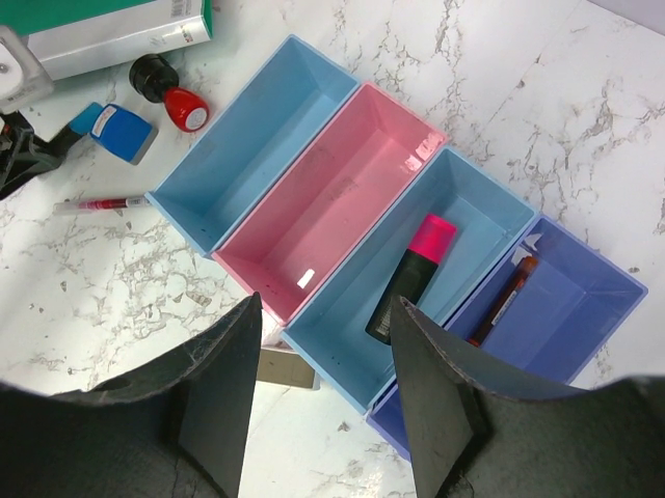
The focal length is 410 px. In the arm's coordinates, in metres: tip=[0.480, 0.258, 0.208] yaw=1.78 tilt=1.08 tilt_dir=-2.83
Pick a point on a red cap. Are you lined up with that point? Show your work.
Red cap: at (432, 239)
Spot straight below the gripper: (369, 320)
Gap right in the image ~ 0.051 m
Gap up in the image ~ 0.061 m
Image right, in the arm's axes = (cos(yaw), sin(yaw)) = (cos(1.78), sin(1.78)) = (-0.208, 0.978)
Image up, in the arm's axes = (-sin(yaw), cos(yaw)) = (-0.978, -0.208)
Move = gap right * image right + gap up * image up = 0.051 * (-0.208, 0.978) + 0.061 * (-0.978, -0.208) = (-0.070, 0.037) m
Goal = tip + move = (0.480, 0.258) + (-0.070, 0.037) = (0.410, 0.295) m
Length of the move = sqrt((-0.070)**2 + 0.037**2) = 0.079 m
Lined up (within 0.02 m)? 0.079 >= 0.02, so no
